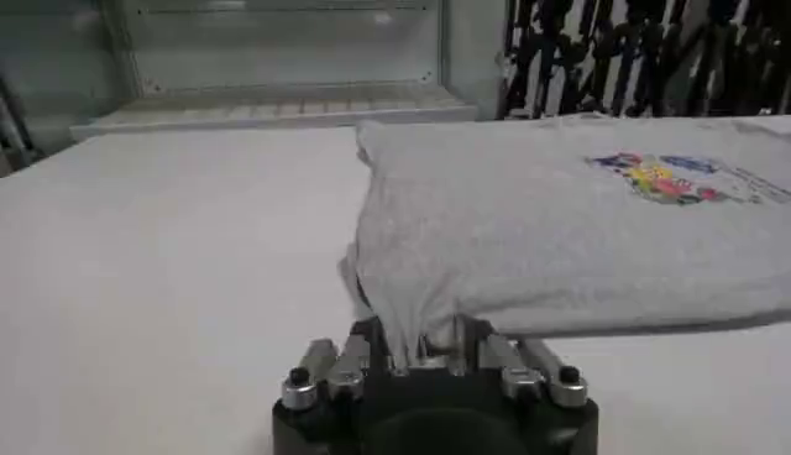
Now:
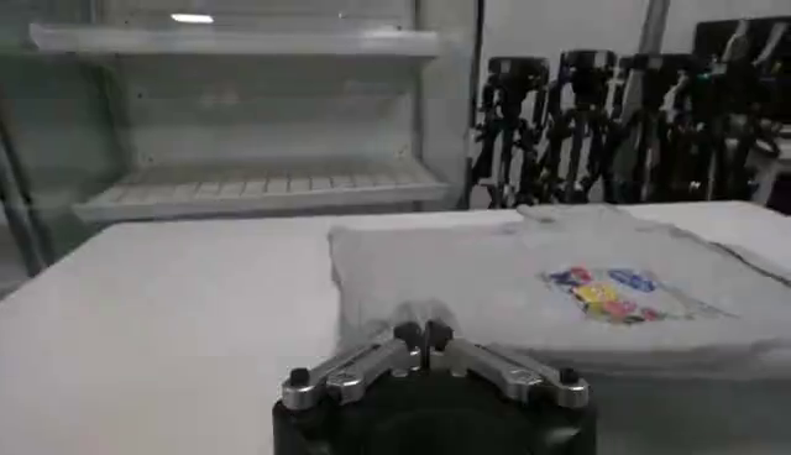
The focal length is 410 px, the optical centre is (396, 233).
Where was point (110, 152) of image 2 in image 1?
[112, 75]
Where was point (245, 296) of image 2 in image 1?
[240, 197]
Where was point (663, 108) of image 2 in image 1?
[733, 21]
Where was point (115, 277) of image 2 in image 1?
[94, 180]
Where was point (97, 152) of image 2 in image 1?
[96, 73]
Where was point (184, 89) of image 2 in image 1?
[187, 4]
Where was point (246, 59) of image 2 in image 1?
out of view
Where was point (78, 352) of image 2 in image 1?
[34, 250]
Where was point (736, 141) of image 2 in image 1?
out of view
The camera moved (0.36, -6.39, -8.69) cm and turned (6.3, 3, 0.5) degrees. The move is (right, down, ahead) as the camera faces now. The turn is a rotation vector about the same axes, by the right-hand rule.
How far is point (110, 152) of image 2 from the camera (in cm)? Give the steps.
Same point in image 1: (112, 75)
Lens distortion: small
Without the rotation = (112, 75) rotated by (-6.3, -3, -0.5) degrees = (89, 122)
Shift in y = 122 - 152 = -30 px
Pixels from centre = 122 - 233 = -111 px
Depth = (focal length * move down - pixels from centre * move ahead) / shift = (410 * (-6.39) - (-111) * (-8.69)) / (-30) = (-2619.9 - 964.59) / (-30) = -3584.49 / (-30) = 119.5 cm
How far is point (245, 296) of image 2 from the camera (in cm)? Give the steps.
Same point in image 1: (240, 197)
Lens distortion: small
Without the rotation = (240, 197) rotated by (-6.3, -3, -0.5) degrees = (215, 243)
Shift in y = 243 - 296 = -53 px
Pixels from centre = 243 - 233 = 10 px
Depth = (focal length * move down - pixels from centre * move ahead) / shift = (410 * (-6.39) - 10 * (-8.69)) / (-53) = (-2619.9 - (-86.9)) / (-53) = -2533 / (-53) = 47.8 cm
